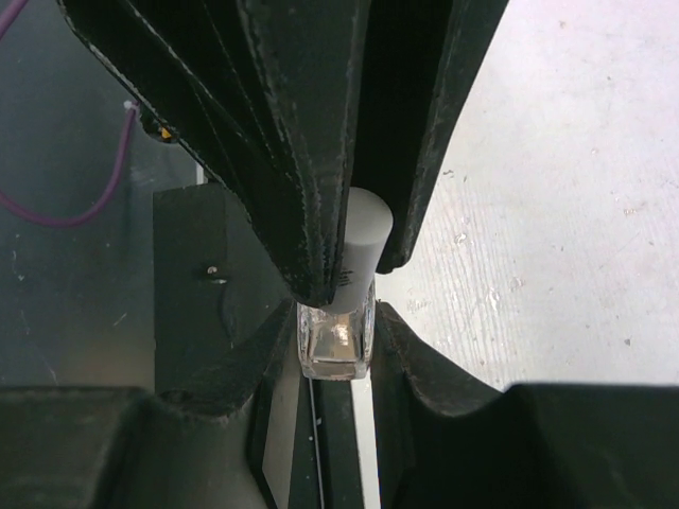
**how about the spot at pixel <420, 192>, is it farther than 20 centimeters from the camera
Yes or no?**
No.

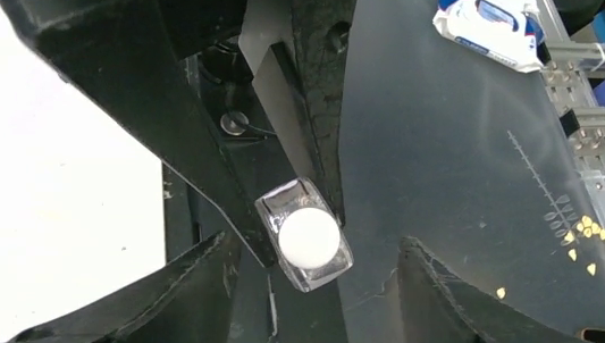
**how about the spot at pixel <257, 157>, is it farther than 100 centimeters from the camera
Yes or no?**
No.

